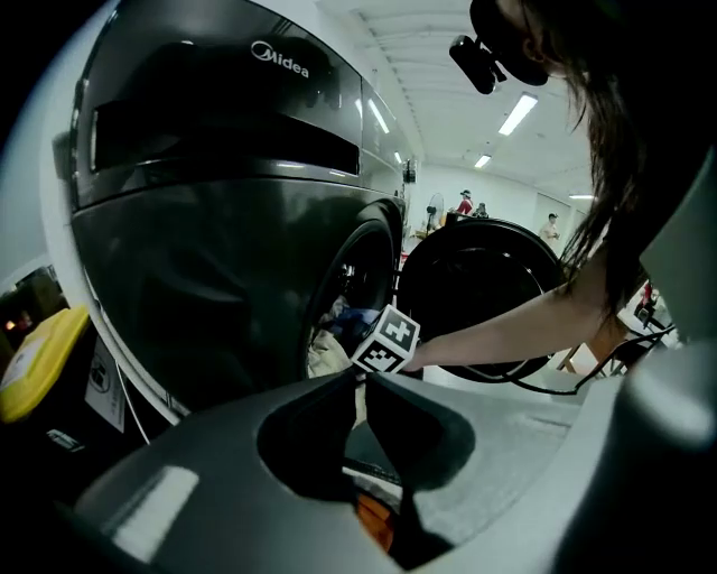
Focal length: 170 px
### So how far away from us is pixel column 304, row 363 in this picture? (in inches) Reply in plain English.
About 7.3 inches from the camera.

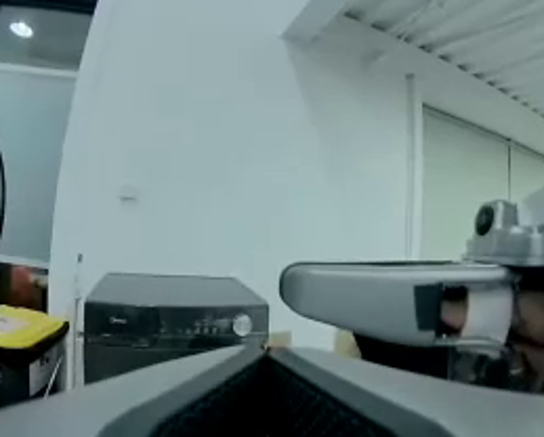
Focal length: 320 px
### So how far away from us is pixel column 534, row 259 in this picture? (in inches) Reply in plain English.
About 4.2 inches from the camera.

